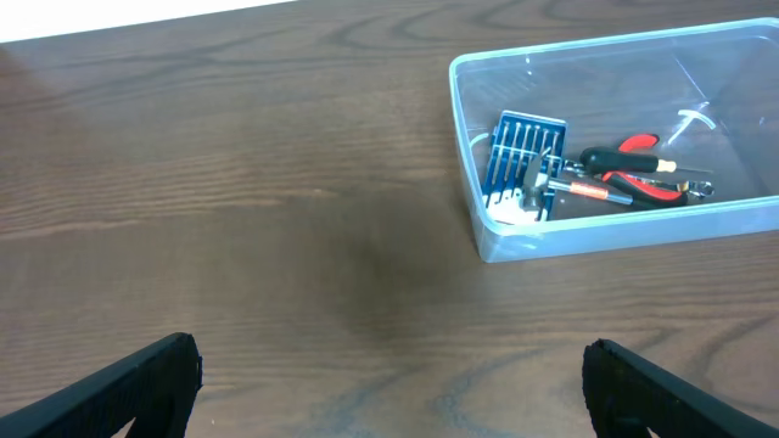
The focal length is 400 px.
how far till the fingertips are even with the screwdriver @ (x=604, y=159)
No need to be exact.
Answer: Around 29 cm.
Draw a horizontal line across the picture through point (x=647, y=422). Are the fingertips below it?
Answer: No.
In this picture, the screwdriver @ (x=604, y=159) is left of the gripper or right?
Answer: Right.
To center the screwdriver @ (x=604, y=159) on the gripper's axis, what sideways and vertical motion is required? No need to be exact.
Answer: Right 20 cm, down 4 cm.
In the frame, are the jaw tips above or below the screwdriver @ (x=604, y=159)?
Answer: Below.
